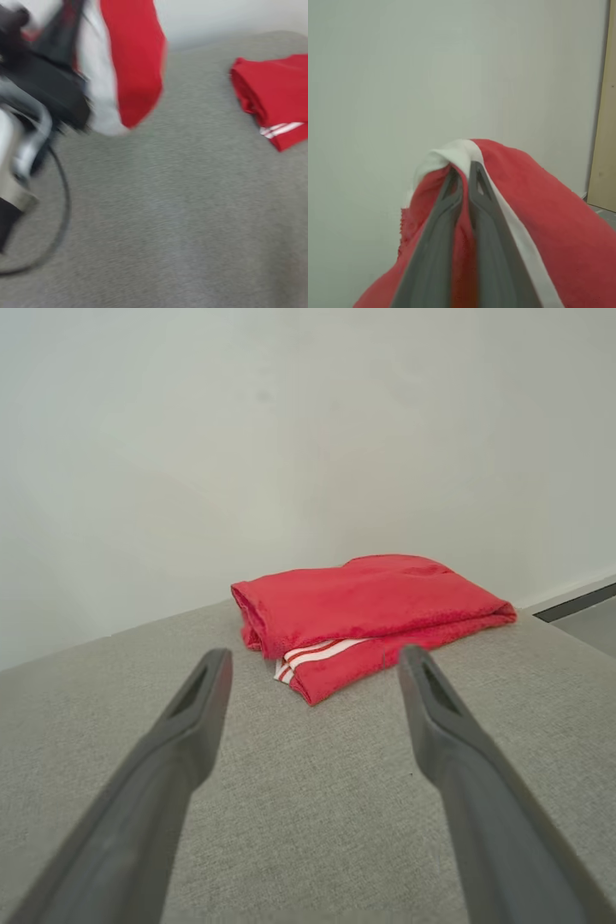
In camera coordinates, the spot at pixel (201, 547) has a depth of 61.3 centimetres.
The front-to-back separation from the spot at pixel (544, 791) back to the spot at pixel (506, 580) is 60.4 centimetres.
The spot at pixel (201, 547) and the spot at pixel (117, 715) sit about 34.7 centimetres from each other.
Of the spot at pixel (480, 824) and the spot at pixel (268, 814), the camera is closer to the spot at pixel (480, 824).
